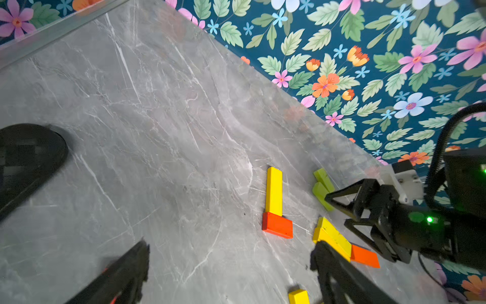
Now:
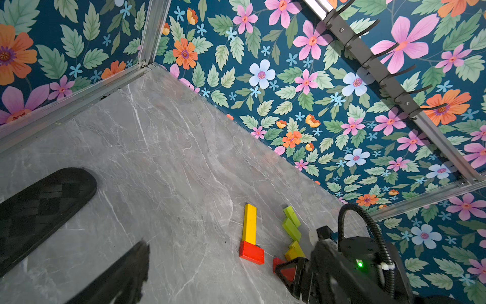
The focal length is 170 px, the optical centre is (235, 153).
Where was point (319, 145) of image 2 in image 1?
[361, 91]
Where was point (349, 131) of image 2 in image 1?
[410, 67]
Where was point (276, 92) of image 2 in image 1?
[309, 15]
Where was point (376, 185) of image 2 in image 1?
[430, 141]
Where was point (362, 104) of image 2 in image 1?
[442, 21]
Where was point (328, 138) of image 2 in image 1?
[376, 81]
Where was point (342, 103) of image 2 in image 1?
[408, 23]
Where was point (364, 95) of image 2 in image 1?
[450, 4]
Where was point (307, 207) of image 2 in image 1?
[340, 169]
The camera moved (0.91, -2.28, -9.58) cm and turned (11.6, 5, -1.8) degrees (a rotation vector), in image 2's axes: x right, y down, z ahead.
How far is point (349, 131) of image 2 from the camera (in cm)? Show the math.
In image 1: (410, 67)
Lens distortion: small, but non-square pixels can throw off triangulation
Depth ≈ 60.3 cm
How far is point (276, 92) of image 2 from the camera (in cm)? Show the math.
In image 1: (309, 15)
Lens distortion: small, but non-square pixels can throw off triangulation
Depth ≈ 56.9 cm
